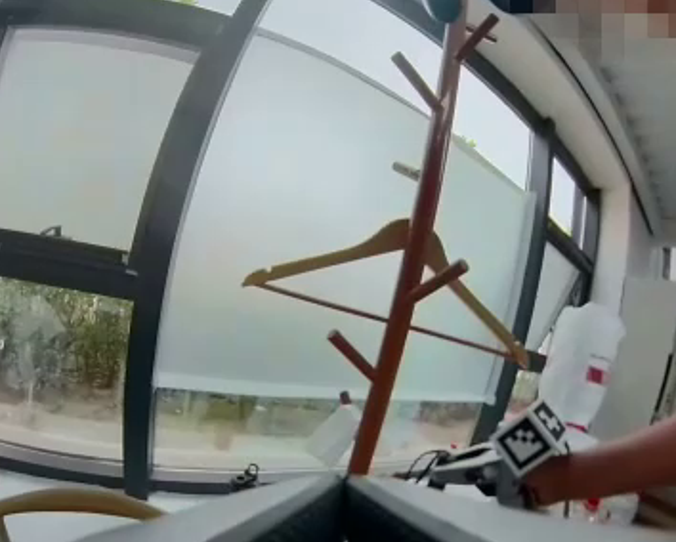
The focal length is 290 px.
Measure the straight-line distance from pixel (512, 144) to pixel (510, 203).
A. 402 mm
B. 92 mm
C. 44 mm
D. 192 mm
A.
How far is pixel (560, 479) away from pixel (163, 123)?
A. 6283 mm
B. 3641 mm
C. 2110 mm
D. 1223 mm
D.
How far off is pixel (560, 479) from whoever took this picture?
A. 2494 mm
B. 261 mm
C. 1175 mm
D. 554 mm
B.
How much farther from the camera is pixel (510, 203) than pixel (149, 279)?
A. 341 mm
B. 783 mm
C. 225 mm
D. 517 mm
B.
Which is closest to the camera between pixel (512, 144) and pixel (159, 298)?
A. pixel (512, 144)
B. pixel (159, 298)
B.
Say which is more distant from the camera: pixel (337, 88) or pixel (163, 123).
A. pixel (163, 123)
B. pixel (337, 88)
B.
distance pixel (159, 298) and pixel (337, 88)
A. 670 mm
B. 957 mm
B.
